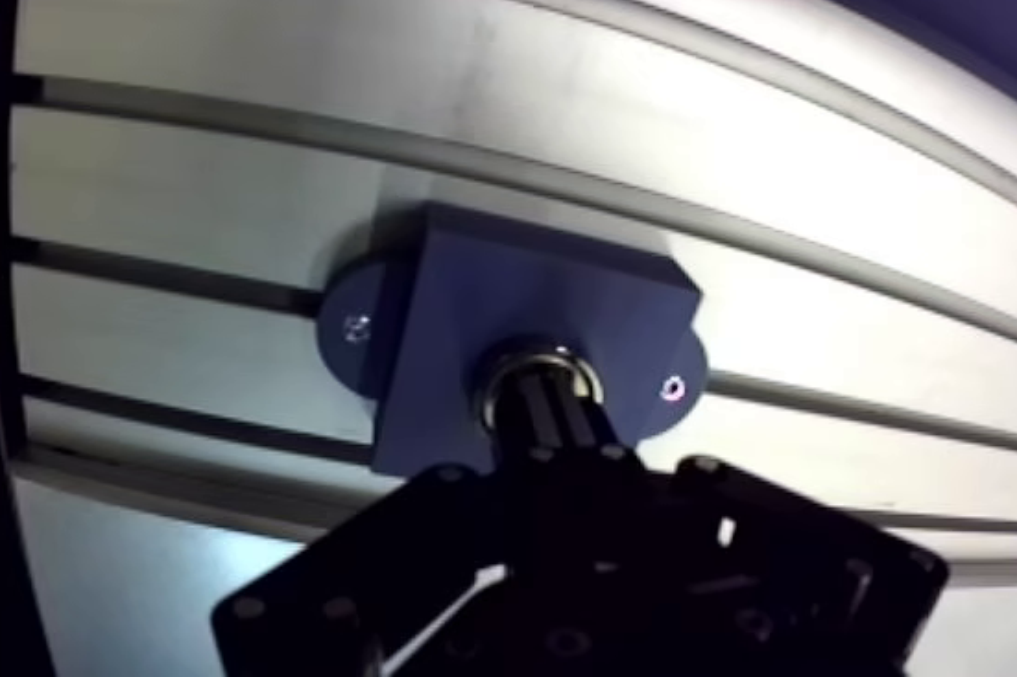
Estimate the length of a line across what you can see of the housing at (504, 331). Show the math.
Physical span ≈ 10.4 cm
Endpoints: (319, 350), (697, 312)
Span in the image = √((697 - 319)² + (350 - 312)²) = 380 px
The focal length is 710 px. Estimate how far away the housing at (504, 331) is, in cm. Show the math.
Distance = focal length · physical span / span in the image = 710 · 10.4 / 380 = 19.4 cm
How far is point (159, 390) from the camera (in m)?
0.216
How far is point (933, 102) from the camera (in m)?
0.171
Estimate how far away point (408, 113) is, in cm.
17.7
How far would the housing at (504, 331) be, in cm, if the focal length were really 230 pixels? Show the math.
Distance = focal length · physical span / span in the image = 230 · 10.4 / 380 = 6.3 cm
